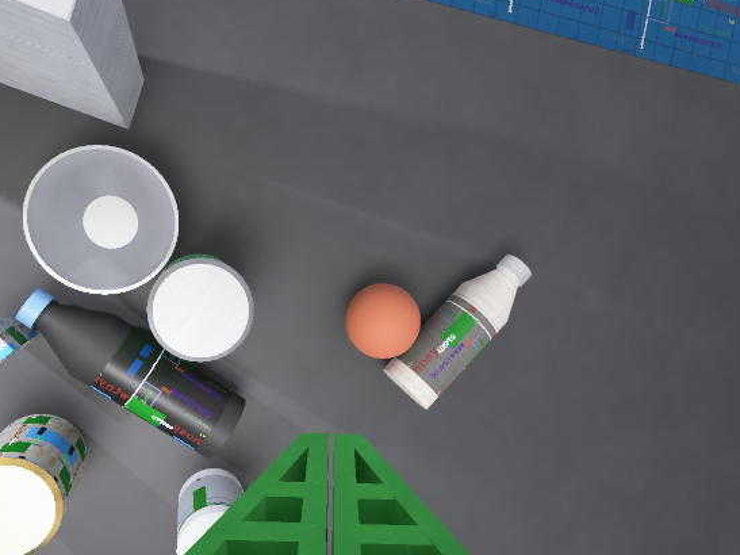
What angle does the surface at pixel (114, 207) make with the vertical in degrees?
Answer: 90°
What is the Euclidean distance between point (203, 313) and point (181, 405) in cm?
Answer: 9.6 cm
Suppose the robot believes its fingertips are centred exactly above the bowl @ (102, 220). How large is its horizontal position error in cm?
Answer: 9.9 cm
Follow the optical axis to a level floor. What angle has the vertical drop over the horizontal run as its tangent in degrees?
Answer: 72°
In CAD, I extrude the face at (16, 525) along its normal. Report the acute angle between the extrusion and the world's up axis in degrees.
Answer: 0°
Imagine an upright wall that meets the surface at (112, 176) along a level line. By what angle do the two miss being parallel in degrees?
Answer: 41°
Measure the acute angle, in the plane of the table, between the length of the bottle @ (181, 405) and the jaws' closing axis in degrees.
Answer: 36°
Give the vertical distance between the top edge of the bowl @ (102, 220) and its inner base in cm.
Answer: 4.7 cm
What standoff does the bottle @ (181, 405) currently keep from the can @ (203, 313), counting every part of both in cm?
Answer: 1.2 cm
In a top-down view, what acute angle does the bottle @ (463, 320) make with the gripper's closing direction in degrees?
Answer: 46°
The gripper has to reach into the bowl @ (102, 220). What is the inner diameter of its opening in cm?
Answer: 10.6 cm
